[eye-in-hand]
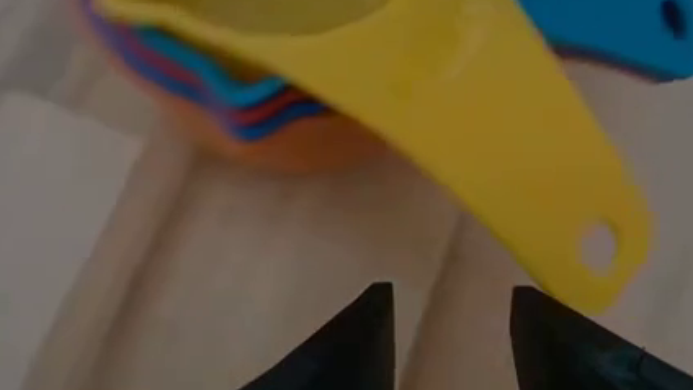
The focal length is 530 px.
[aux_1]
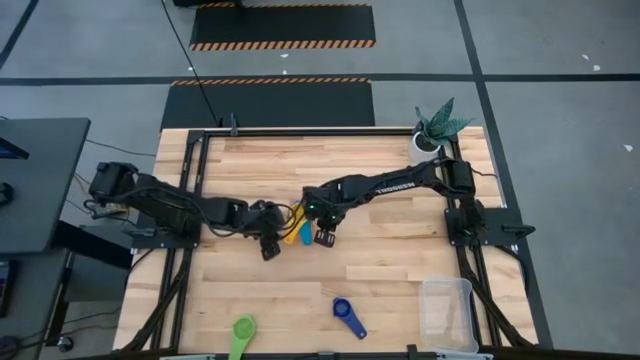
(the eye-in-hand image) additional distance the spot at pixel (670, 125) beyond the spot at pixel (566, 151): 7.1 cm
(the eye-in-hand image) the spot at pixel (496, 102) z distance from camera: 9.1 cm
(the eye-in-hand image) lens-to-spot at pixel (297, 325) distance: 15.0 cm
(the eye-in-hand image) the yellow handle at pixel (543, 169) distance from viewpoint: 9.3 cm
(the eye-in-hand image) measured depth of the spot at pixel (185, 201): 15.8 cm
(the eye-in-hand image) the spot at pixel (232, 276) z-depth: 15.3 cm
